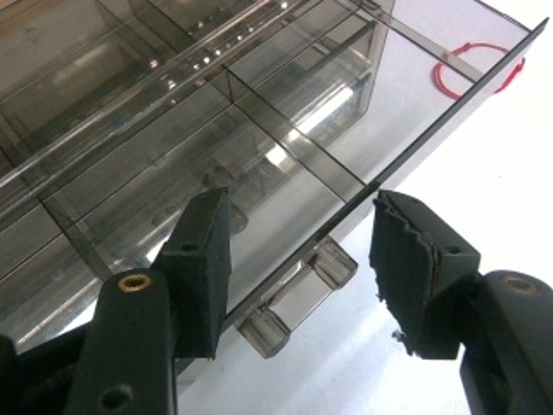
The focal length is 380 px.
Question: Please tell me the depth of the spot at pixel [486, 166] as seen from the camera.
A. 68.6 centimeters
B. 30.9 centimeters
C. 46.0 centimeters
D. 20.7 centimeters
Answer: D.

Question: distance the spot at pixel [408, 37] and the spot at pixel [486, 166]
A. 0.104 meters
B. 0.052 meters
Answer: A.

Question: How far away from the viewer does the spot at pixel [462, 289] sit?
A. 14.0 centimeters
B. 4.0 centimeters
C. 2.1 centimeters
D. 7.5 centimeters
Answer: D.

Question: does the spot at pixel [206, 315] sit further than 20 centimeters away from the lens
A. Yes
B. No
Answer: B.

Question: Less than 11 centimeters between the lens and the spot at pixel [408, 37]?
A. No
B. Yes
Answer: A.

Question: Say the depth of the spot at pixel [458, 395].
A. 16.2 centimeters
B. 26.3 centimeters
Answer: A.

